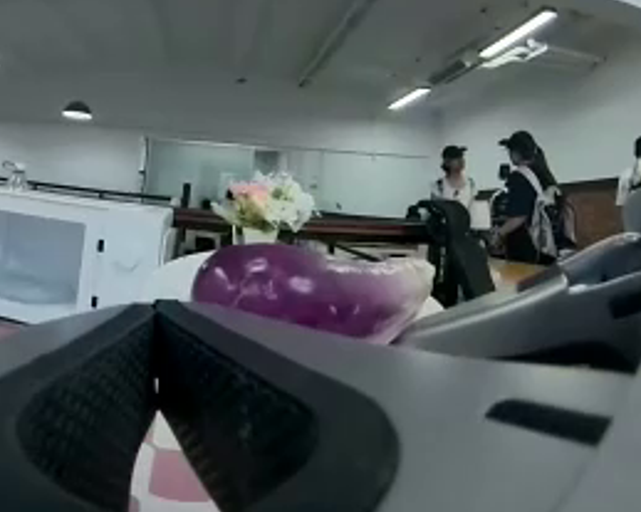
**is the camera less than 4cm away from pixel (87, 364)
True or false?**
false

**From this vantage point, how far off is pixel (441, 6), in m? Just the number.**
3.535

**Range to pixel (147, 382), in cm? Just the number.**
10.9

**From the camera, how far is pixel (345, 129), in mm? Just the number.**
5689

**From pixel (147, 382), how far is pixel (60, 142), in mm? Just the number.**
5601

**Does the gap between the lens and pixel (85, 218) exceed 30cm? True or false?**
true

